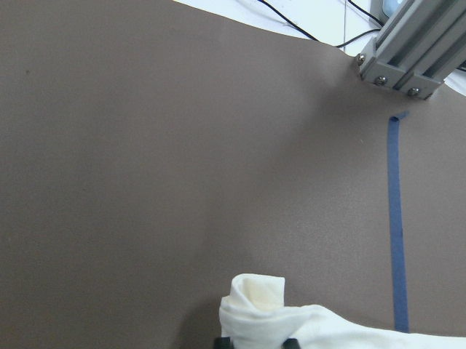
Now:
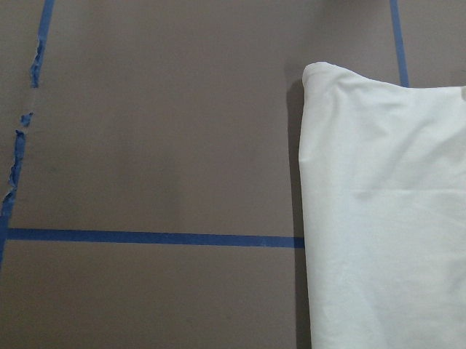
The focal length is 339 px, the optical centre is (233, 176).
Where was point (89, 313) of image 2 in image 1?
out of view
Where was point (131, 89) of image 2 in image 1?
out of view
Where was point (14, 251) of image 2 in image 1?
out of view
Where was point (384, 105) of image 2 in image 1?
out of view
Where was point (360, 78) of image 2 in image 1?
[319, 309]
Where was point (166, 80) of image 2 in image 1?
out of view
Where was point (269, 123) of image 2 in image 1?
out of view
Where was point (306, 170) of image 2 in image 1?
out of view
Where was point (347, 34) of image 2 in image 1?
[313, 209]
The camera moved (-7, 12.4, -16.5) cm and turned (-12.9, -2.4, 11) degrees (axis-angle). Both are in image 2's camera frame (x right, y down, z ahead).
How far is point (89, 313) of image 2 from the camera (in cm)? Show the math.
In image 1: out of view, so can't triangulate
Depth by eye ≈ 28.5 cm
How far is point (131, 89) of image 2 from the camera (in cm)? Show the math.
In image 1: out of view, so can't triangulate
Depth by eye ≈ 34.4 cm
